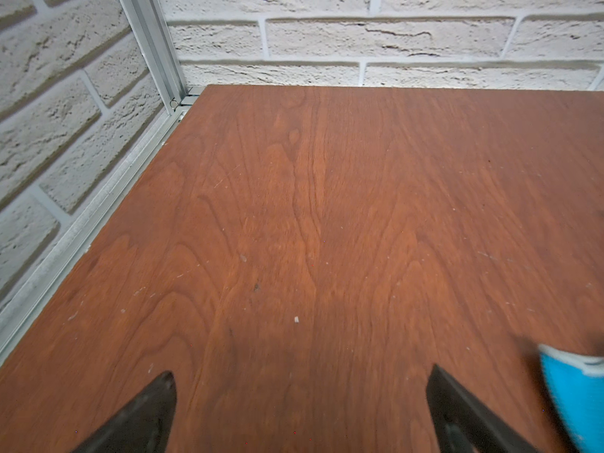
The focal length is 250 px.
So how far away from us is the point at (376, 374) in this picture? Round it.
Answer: It's roughly 0.14 meters from the lens.
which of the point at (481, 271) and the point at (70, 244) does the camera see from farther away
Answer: the point at (70, 244)
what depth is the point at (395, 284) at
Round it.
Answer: About 0.18 meters from the camera.
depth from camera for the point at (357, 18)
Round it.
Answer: I'd say 0.34 meters.
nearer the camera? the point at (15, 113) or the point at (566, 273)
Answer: The point at (566, 273) sits closer.
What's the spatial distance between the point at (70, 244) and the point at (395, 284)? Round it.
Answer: Straight line: 0.33 meters.
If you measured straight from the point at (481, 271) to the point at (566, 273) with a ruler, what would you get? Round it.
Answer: They're about 0.06 meters apart.
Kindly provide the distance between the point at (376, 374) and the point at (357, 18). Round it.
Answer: Looks like 0.39 meters.
